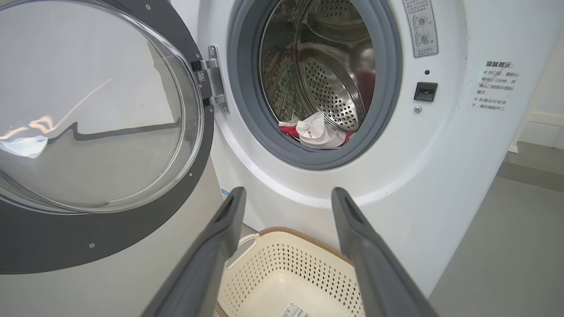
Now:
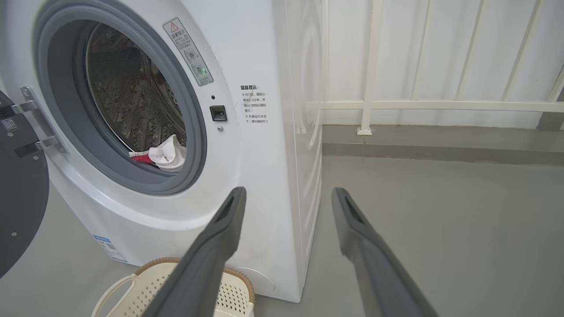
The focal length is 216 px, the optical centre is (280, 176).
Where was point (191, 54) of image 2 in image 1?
[421, 20]
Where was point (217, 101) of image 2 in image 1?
[430, 78]
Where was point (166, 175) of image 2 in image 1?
[306, 150]
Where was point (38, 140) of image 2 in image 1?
[211, 96]
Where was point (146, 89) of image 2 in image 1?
[288, 64]
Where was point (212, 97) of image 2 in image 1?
[426, 71]
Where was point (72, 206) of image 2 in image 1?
[215, 160]
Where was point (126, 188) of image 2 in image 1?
[271, 154]
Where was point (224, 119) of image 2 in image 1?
[430, 100]
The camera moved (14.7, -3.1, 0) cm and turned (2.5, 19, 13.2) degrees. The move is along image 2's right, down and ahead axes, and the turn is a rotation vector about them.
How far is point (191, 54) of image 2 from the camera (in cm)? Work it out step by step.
Match in image 1: (421, 20)
Lens distortion: too large to triangulate
Depth ≈ 27.6 cm
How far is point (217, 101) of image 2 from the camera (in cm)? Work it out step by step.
Match in image 1: (430, 78)
Lens distortion: small
Corrected for the turn = (430, 78) rotated by (-2.5, -19, -13.2) degrees = (320, 82)
Parallax in x = 320 - 217 = 103 px
Pixels from centre = 320 - 280 = 40 px
Depth = (focal length · move right - pixels from centre · move ahead) / parallax = (216 · 14.7 - 40 · 0) / 103 = (3175.2 - 0) / 103 = 3175.2 / 103 = 30.8 cm
